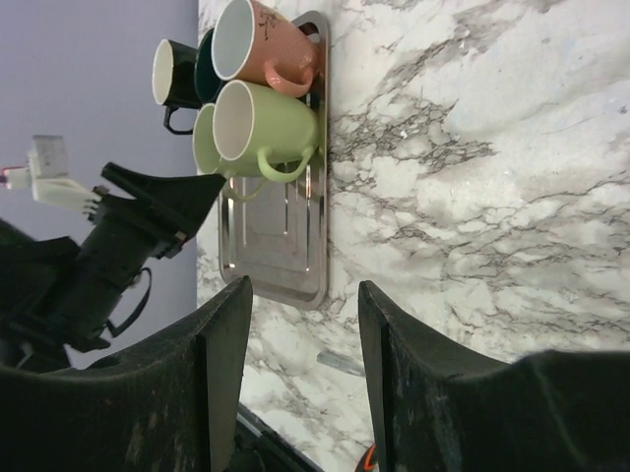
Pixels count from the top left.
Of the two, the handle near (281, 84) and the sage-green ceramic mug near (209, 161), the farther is the sage-green ceramic mug.
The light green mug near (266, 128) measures 8.1 centimetres across.
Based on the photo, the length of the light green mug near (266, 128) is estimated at 11.8 centimetres.
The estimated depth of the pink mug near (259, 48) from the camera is 37.1 centimetres.
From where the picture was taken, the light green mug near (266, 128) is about 38.0 centimetres away.
